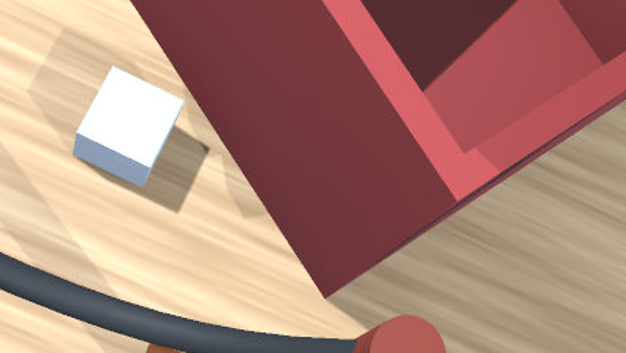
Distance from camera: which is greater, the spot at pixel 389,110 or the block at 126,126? The block at 126,126.
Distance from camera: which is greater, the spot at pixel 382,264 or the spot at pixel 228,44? The spot at pixel 382,264.
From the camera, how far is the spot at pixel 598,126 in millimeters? Approximately 589 mm.
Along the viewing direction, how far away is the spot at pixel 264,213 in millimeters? Approximately 536 mm.
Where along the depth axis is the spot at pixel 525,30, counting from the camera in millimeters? Approximately 591 mm.
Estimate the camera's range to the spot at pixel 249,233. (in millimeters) Approximately 532 mm.
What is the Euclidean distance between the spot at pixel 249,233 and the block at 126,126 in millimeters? Approximately 75 mm.
